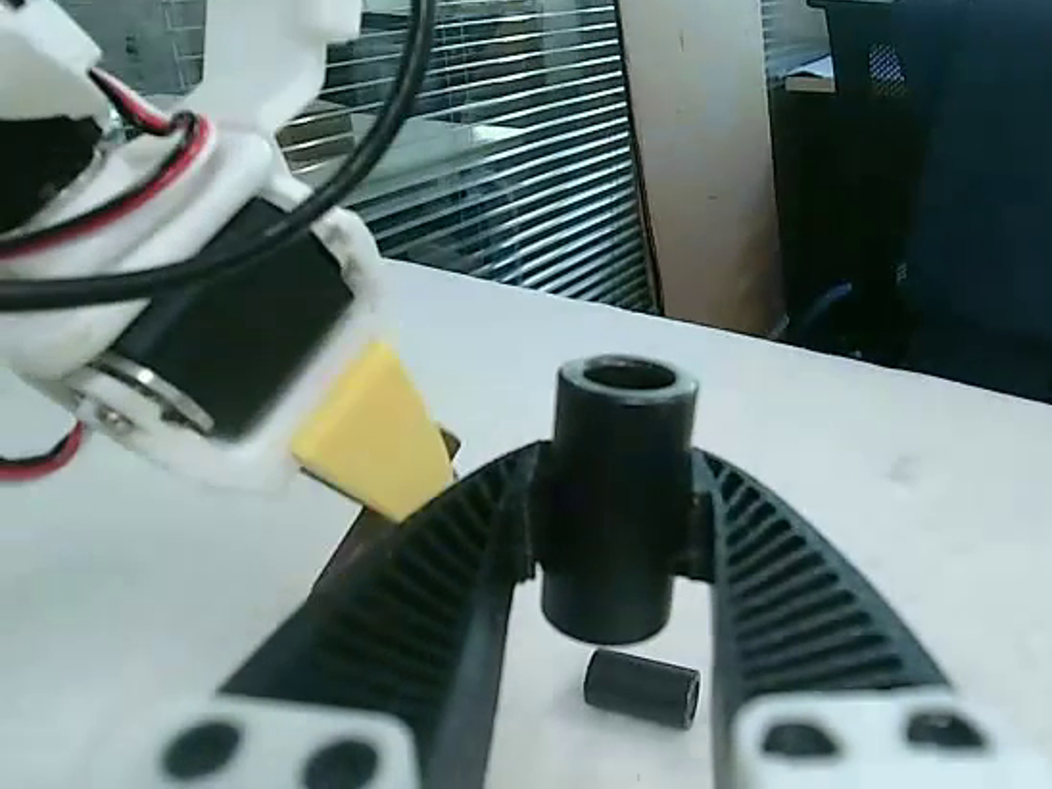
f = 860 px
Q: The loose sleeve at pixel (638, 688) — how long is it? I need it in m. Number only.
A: 0.035
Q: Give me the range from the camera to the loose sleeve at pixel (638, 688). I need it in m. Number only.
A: 0.265
